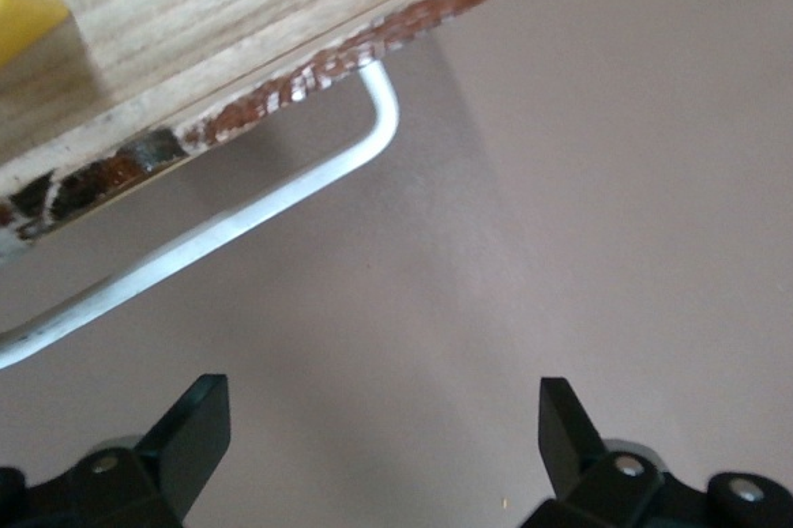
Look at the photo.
Which side would I find the yellow block at pixel (18, 7) on relative to my fingers, left or right? left
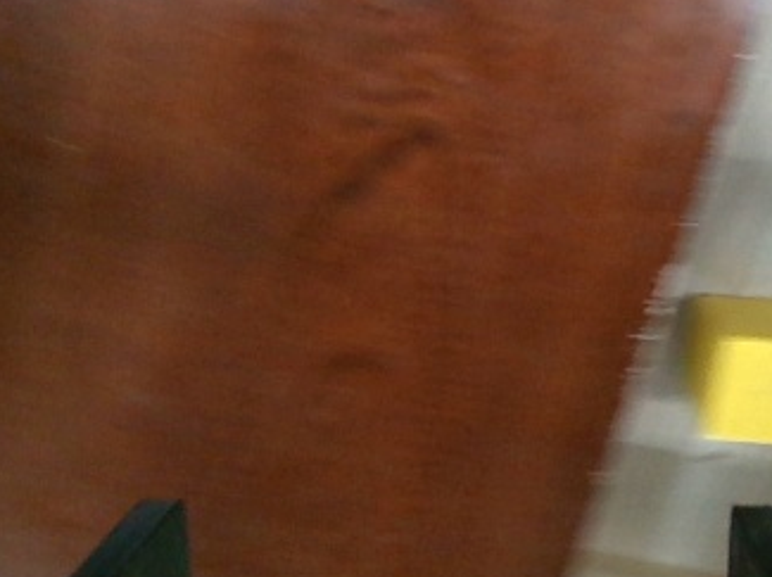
Which side would I find the yellow block at pixel (763, 359) on relative to my fingers, left or right? right
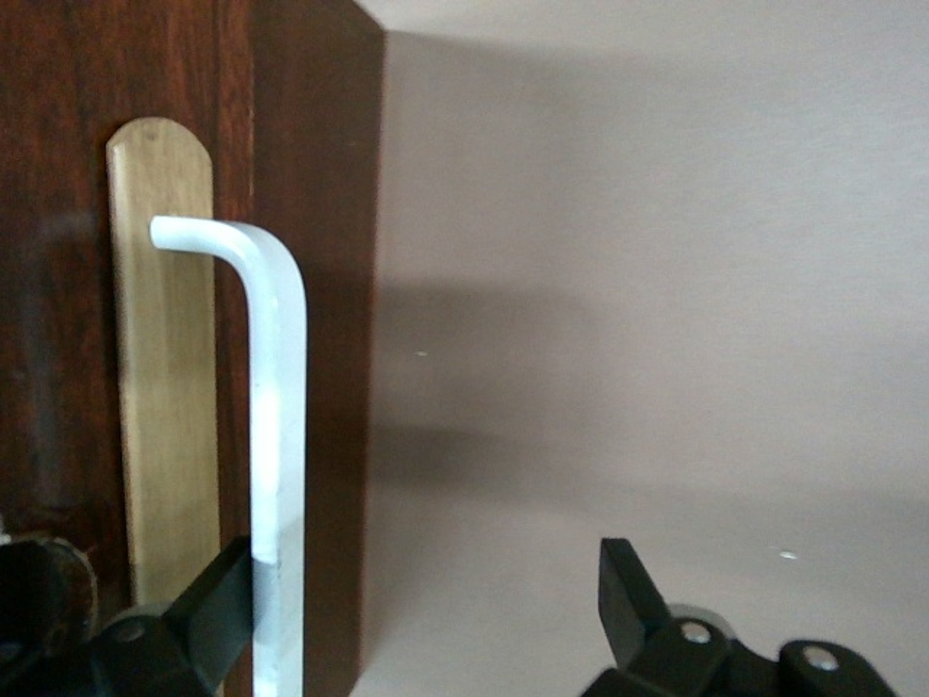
Which side would I find the handle at pixel (263, 262) on relative to my fingers, left or right? left
